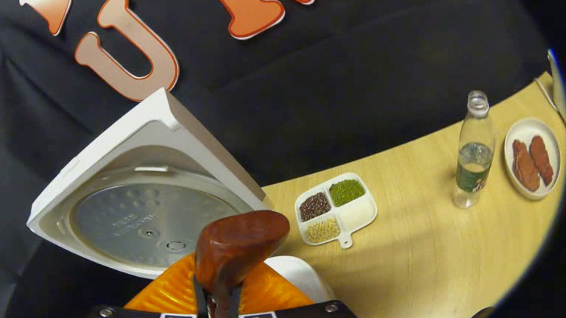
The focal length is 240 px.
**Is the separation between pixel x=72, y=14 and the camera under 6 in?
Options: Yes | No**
No

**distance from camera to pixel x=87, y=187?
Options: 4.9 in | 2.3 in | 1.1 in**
4.9 in

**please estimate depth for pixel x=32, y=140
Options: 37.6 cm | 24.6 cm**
37.6 cm

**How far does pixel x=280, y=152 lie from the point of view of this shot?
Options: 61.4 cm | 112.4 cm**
61.4 cm

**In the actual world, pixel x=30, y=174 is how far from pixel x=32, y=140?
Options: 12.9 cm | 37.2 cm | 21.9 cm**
12.9 cm

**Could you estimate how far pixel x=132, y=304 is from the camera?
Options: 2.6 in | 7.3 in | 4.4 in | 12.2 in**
2.6 in

